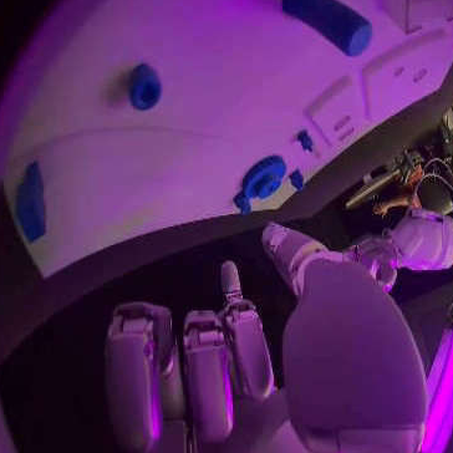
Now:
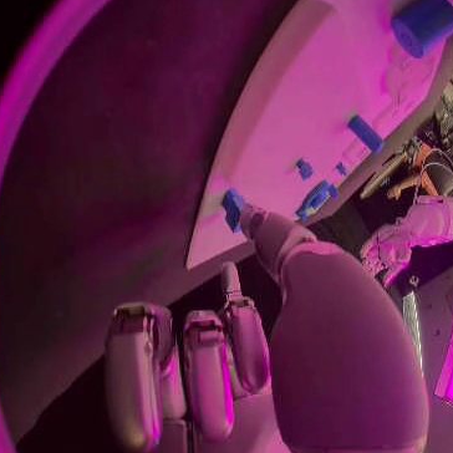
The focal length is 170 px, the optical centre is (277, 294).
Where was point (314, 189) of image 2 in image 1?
[257, 165]
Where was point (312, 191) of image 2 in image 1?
[255, 167]
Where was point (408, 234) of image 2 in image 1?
[396, 251]
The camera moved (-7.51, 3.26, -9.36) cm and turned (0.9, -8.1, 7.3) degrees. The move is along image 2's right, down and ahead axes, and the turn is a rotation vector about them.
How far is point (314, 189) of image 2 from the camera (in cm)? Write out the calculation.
Same point in image 1: (257, 165)
Lens distortion: too large to triangulate
Estimated depth ≈ 27.1 cm
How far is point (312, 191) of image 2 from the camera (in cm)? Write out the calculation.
Same point in image 1: (255, 167)
Lens distortion: too large to triangulate
Estimated depth ≈ 27.2 cm
